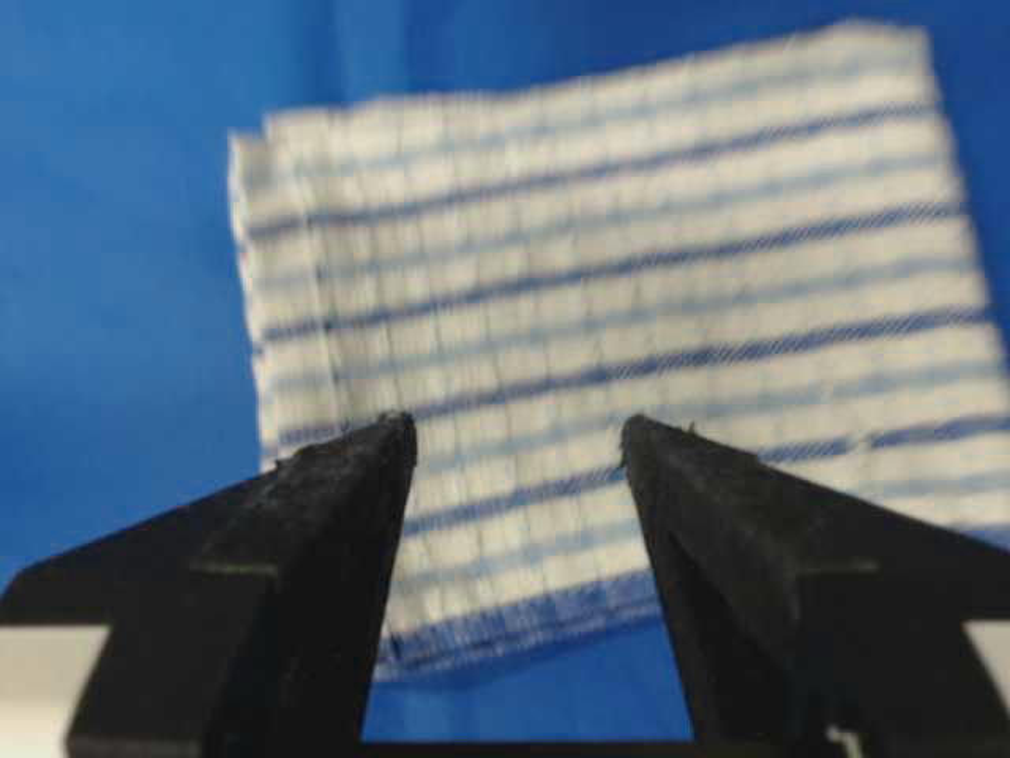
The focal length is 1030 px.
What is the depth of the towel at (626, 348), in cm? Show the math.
True size ≈ 18.4 cm
Endpoints: (258, 407), (985, 292)
Apparent size = √((985 - 258)² + (407 - 292)²) = 736 px
Depth = focal length · true size / apparent size = 1030 · 18.4 / 736 = 25.8 cm
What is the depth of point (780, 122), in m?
0.27
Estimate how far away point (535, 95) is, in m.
0.28
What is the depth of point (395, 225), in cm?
27.0
